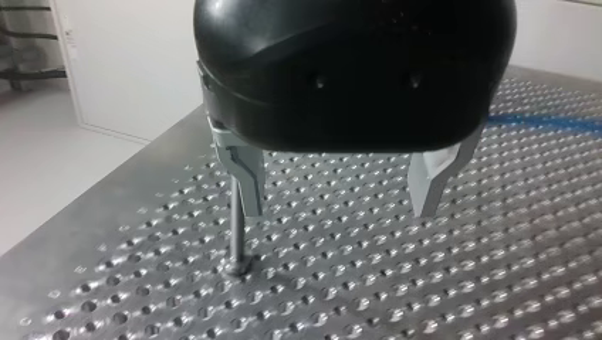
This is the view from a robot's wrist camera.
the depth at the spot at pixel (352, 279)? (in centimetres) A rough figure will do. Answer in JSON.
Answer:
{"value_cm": 27}
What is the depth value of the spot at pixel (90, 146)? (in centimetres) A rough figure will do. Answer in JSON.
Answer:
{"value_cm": 158}
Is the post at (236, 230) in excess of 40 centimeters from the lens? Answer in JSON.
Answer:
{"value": false}
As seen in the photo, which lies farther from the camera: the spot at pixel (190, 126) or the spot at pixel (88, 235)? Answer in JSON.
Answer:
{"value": "spot at pixel (190, 126)"}
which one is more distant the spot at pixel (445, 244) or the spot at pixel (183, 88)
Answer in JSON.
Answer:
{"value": "spot at pixel (183, 88)"}
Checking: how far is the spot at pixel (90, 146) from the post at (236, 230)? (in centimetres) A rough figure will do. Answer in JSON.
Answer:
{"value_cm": 153}
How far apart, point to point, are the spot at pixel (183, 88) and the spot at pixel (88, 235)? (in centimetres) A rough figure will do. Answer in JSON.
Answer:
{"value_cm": 123}
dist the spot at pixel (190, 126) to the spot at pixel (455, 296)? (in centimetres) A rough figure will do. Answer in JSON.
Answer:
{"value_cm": 27}
